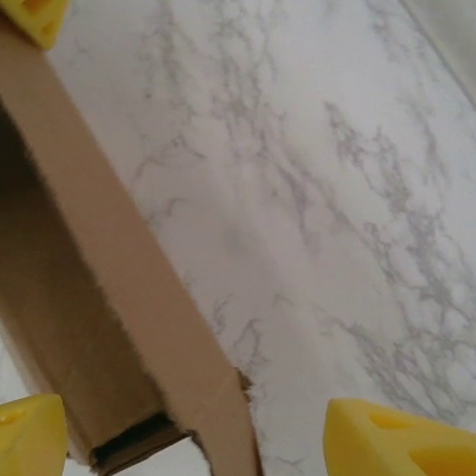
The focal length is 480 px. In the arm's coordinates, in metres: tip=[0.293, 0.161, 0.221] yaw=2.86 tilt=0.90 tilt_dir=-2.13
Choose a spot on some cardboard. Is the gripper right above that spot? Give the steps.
Cardboard: pixel (108, 330)
Where the gripper would land: (147, 427)
Gap right in the picture ≈ -0.013 m
Gap up in the picture ≈ 0.026 m
Picture right, in the arm's axes = (cos(yaw), sin(yaw)) = (cos(2.86), sin(2.86)) = (-0.961, 0.278)
Picture up, in the arm's axes = (-sin(yaw), cos(yaw)) = (-0.278, -0.961)
Move = gap right × picture right + gap up × picture up = -0.013 × (-0.961, 0.278) + 0.026 × (-0.278, -0.961) = (0.005, -0.029) m
Goal = tip + move = (0.293, 0.161) + (0.005, -0.029) = (0.298, 0.132) m
Distance to move = √(0.005² + (-0.029)²) = 0.029 m
Lined up (within 0.02 m)? 0.029 ≥ 0.02, so no
